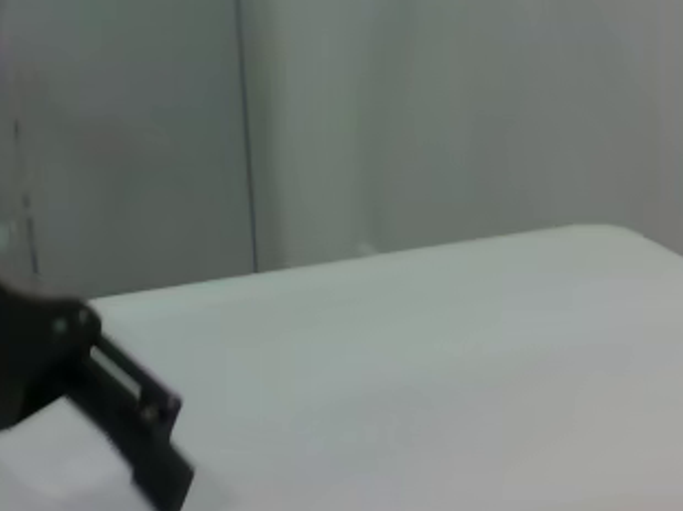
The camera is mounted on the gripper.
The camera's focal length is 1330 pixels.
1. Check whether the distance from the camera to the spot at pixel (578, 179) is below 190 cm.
yes
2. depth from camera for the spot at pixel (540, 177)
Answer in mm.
Around 1197 mm.
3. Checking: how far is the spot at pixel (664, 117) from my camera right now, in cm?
Maybe 96.9 cm.
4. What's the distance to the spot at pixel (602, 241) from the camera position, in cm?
It's 86.6 cm away.
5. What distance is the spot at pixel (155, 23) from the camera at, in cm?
It's 218.0 cm away.
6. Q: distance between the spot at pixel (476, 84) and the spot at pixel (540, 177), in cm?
Roughly 14.5 cm.
